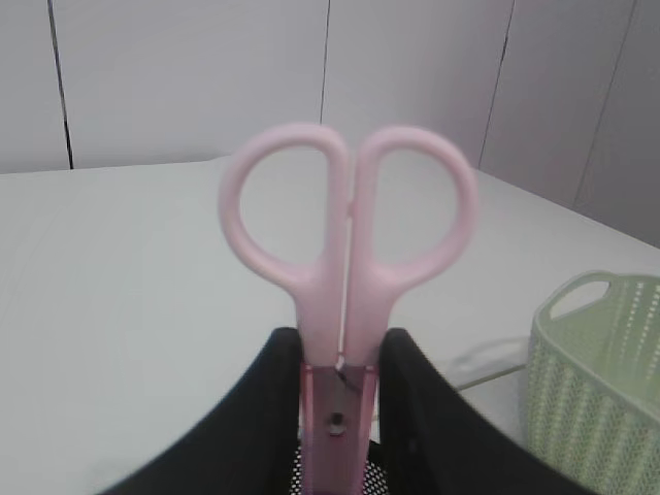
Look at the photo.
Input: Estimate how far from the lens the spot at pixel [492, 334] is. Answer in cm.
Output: roughly 42.9 centimetres
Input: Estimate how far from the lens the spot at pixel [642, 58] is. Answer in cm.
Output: roughly 106.2 centimetres
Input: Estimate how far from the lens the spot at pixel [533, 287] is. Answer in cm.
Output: roughly 51.2 centimetres
